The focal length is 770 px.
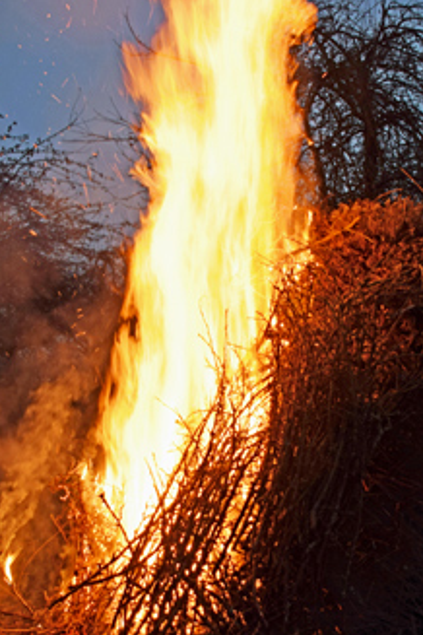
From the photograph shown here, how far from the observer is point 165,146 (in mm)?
5071

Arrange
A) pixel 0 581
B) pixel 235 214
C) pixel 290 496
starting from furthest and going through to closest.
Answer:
pixel 0 581, pixel 235 214, pixel 290 496

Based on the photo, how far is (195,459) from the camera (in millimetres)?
3493

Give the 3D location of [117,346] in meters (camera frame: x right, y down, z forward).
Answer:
(-0.60, 0.19, 4.98)

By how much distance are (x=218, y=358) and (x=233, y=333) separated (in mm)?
497

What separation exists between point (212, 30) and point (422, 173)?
682cm

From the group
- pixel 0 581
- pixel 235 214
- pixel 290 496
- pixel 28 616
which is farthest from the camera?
pixel 0 581

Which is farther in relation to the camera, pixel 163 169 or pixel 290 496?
pixel 163 169

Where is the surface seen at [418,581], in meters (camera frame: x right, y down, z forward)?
(0.87, 1.12, 3.18)

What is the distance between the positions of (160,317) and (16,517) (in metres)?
1.97

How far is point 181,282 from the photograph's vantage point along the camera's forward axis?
4.72 metres

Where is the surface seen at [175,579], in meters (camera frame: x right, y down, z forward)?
(-0.15, 1.07, 3.10)

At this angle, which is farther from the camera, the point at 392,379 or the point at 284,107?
the point at 284,107

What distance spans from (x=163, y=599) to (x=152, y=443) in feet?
4.93

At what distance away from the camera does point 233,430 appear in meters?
3.46

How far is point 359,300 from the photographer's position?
361 centimetres

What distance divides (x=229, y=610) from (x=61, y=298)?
941 centimetres

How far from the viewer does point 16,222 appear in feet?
39.5

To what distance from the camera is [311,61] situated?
1191cm

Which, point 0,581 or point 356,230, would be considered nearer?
point 356,230

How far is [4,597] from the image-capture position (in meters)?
5.83

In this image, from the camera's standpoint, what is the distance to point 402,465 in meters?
3.29

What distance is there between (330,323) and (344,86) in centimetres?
880
